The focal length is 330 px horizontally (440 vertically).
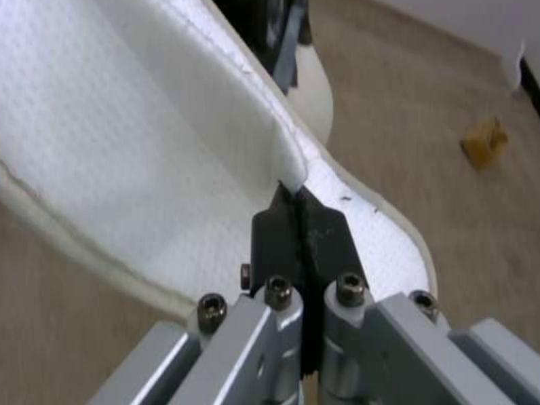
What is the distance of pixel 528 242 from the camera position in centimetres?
107.7

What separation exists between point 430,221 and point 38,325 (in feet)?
2.912

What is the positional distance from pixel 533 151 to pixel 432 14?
1.920 ft

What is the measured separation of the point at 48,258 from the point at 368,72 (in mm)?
941

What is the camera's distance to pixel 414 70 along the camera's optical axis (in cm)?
119.1

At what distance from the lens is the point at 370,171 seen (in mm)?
879

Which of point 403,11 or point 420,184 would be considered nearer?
point 420,184

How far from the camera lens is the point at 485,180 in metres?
1.111

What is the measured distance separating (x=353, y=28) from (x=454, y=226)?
0.577 metres

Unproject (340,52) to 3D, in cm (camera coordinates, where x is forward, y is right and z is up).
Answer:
(103.3, 21.7, 34.8)

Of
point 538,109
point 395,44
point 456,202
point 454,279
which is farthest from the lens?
point 538,109

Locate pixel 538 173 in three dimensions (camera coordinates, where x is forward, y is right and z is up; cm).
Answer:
(129.8, 103.9, 8.4)

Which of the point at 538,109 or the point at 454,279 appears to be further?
the point at 538,109

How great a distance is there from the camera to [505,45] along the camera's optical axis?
152.1cm

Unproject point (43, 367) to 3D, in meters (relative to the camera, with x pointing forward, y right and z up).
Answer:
(0.433, -0.304, -0.166)

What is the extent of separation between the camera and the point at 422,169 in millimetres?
984

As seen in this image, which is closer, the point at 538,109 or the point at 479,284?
the point at 479,284

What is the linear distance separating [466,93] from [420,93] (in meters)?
0.294

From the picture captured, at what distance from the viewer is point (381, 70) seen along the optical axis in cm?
109.6

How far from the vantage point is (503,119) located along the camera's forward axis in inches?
53.15

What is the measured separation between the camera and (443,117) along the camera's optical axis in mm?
1157

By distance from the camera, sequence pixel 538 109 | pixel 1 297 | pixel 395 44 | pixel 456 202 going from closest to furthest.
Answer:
1. pixel 1 297
2. pixel 456 202
3. pixel 395 44
4. pixel 538 109

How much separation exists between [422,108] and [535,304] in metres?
0.542
